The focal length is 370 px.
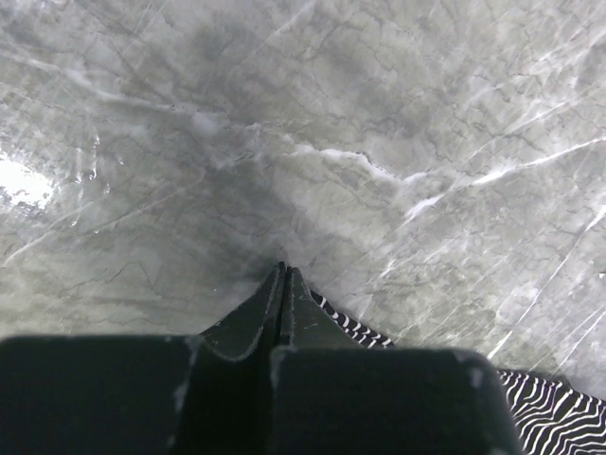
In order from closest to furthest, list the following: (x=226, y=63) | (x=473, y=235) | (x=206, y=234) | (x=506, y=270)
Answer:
(x=226, y=63) → (x=206, y=234) → (x=473, y=235) → (x=506, y=270)

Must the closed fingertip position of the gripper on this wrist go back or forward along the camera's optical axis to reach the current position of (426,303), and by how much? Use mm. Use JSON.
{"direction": "forward", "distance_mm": 49}

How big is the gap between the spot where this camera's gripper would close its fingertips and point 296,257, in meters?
0.008

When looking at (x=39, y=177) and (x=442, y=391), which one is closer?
(x=442, y=391)

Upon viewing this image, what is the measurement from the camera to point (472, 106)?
154 millimetres

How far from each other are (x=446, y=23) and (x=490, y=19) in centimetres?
2.1

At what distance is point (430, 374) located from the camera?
3.2cm

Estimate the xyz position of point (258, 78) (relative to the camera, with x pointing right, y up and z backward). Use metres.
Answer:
(-0.014, 0.048, -0.117)

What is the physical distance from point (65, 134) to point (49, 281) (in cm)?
4.9

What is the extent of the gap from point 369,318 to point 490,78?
120mm

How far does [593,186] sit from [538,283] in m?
0.065

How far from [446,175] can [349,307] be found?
0.075 m

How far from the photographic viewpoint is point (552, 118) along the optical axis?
6.86 inches

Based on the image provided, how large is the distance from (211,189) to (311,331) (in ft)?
0.217

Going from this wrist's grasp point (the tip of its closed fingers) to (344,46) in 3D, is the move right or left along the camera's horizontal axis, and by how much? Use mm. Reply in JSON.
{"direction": "right", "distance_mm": 20}

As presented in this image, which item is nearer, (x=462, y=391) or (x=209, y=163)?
(x=462, y=391)

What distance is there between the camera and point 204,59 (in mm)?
109

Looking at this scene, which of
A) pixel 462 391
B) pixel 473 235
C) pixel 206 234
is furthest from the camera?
pixel 473 235

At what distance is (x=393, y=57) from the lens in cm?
13.1

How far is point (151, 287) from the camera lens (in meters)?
0.134

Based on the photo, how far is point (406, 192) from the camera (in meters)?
0.160

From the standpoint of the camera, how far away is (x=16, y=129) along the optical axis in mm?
99

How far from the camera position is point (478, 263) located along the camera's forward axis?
0.200 meters

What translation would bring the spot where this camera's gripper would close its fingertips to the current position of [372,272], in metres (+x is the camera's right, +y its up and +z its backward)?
(0.039, -0.002, -0.023)

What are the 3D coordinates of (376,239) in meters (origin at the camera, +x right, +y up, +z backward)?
(0.033, -0.004, -0.165)

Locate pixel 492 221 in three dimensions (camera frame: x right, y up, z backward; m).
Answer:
(0.099, 0.004, -0.190)

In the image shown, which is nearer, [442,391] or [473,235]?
[442,391]
